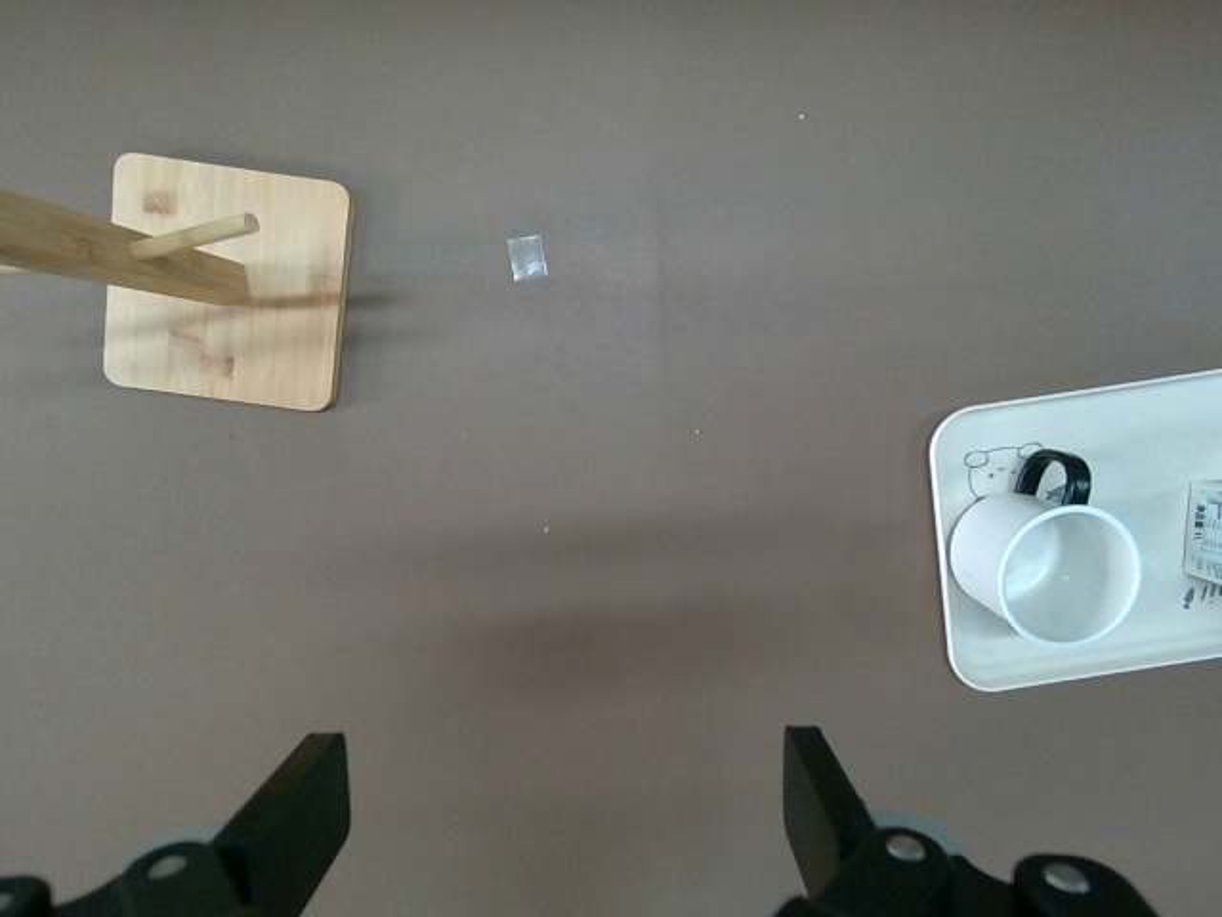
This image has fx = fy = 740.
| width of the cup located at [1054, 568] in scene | 9 centimetres |
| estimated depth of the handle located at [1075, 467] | 52 centimetres |
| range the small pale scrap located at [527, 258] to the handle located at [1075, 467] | 42 centimetres |
